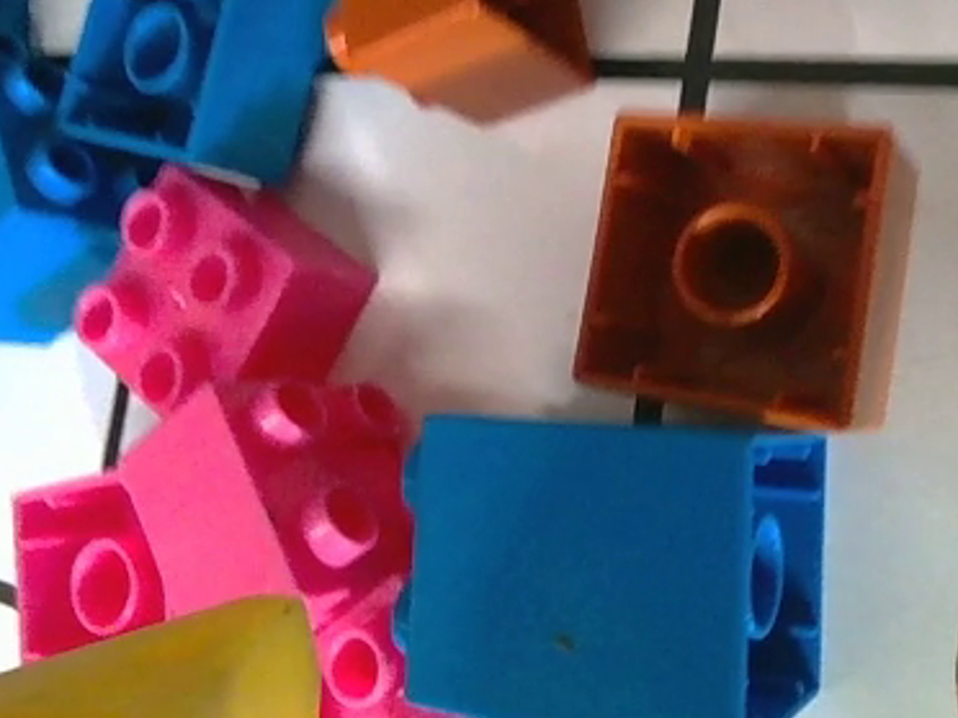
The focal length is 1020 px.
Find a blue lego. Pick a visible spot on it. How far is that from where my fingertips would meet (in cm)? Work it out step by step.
Where the fingertips would meet: at (632, 646), depth ~ 9.3 cm
Blue lego: at (598, 582), depth ~ 10.2 cm
Forward = object depth - fingertip depth = 10.2 - 9.3 = 0.9 cm
Right of the fingertips ~ -0.3 cm
Down from the fingertips ~ -0.3 cm
Distance = sqrt(forward**2 + right**2 + down**2) = sqrt(0.9**2 + (-0.3)**2 + (-0.3)**2) = 1.0 cm
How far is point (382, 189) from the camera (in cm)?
15.9
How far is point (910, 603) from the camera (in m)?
0.118
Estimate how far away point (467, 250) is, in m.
0.151
